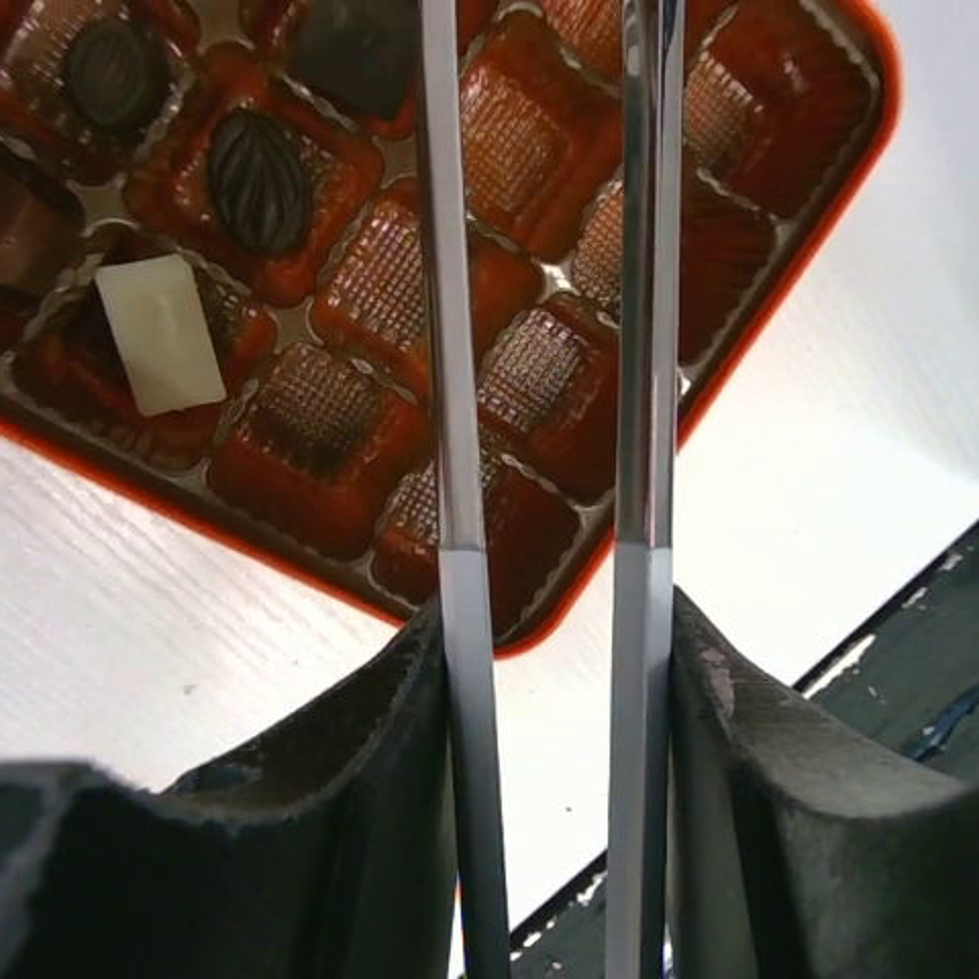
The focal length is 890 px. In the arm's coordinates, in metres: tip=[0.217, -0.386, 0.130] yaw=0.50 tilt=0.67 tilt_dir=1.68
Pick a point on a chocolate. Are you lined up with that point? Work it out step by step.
Chocolate: pixel (262, 192)
Where the gripper would land, going straight down: (442, 451)
Offset right in the image: about -0.044 m
Offset up in the image: about 0.071 m
Image right, in the arm's axes = (cos(yaw), sin(yaw)) = (cos(0.50), sin(0.50)) = (0.878, 0.479)
Image up, in the arm's axes = (-sin(yaw), cos(yaw)) = (-0.479, 0.878)
Move = offset right * image right + offset up * image up = -0.044 * (0.878, 0.479) + 0.071 * (-0.479, 0.878) = (-0.073, 0.041) m
New position = tip + move = (0.217, -0.386) + (-0.073, 0.041) = (0.144, -0.345) m
Distance to move = sqrt((-0.073)^2 + 0.041^2) = 0.084 m
Lined up (within 0.02 m)? 0.084 >= 0.02, so no
